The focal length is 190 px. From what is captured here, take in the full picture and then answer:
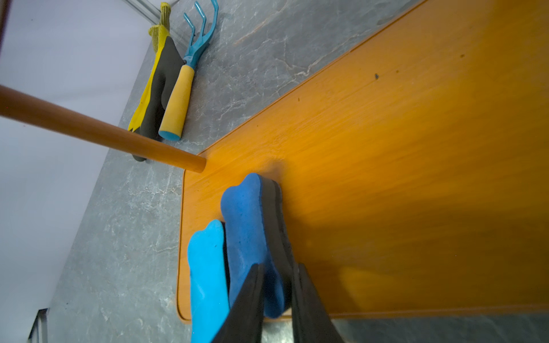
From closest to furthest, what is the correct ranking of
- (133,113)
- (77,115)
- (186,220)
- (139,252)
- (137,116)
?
1. (77,115)
2. (186,220)
3. (139,252)
4. (137,116)
5. (133,113)

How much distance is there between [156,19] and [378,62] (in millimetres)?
649

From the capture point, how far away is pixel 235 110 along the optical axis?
20.1cm

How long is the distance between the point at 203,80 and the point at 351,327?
283 millimetres

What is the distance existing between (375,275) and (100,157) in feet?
1.96

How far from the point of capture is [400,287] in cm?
8.4

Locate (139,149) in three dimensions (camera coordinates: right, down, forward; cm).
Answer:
(-9.9, -1.2, 14.1)

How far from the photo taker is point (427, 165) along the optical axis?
91 millimetres

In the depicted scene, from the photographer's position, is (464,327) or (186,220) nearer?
(464,327)

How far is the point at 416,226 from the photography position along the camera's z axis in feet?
0.28

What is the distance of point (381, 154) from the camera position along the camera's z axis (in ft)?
0.34

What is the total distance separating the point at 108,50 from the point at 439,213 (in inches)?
26.50

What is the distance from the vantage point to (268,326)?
0.391ft

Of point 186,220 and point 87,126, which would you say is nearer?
point 87,126

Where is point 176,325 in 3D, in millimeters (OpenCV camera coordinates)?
(-86, 128, 167)

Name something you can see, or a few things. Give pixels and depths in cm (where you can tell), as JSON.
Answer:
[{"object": "lighter blue eraser", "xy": [204, 267], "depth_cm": 12.0}, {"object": "dark blue eraser", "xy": [246, 223]}, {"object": "yellow-and-black glove", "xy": [154, 89], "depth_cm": 28.1}, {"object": "shelf post", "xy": [97, 130], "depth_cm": 11.8}, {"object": "blue hand rake", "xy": [190, 60], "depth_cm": 28.2}]

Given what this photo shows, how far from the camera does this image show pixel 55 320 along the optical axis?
35.8 cm

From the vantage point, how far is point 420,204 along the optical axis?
0.09 m
